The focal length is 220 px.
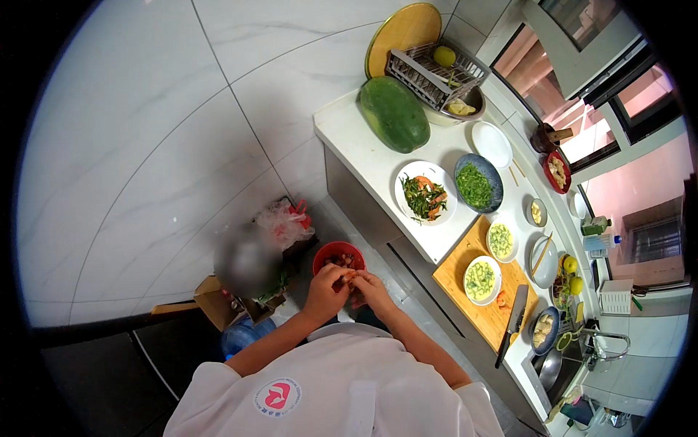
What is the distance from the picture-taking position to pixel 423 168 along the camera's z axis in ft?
2.17

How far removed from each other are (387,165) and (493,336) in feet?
2.23

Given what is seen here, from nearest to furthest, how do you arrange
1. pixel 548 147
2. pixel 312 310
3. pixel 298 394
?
pixel 298 394 → pixel 312 310 → pixel 548 147

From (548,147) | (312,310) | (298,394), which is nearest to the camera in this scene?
(298,394)

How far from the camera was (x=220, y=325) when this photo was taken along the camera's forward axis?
1044 mm

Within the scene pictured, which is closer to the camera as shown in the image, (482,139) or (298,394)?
(298,394)

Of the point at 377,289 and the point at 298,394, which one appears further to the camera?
the point at 377,289

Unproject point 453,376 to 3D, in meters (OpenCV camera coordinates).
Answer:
(0.176, 0.277, 0.325)

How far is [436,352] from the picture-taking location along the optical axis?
1.231 feet

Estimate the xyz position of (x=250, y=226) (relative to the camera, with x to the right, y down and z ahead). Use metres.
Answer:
(-0.517, -0.014, 0.979)

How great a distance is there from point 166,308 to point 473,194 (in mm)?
1277

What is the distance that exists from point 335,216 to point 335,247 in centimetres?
32.0

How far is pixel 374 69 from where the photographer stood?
0.59 metres

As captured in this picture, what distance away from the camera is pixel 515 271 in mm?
646

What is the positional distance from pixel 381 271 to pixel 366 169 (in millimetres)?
1001

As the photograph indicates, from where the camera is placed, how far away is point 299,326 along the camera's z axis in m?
0.40

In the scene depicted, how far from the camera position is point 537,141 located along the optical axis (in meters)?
0.62

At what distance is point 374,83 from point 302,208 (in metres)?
0.61

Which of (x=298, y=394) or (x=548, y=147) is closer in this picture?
(x=298, y=394)

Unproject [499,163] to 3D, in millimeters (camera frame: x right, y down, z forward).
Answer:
(540, -252, 708)

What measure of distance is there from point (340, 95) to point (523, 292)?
95.9cm

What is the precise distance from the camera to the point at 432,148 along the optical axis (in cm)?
70.2

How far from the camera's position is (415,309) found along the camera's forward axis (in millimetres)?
1519
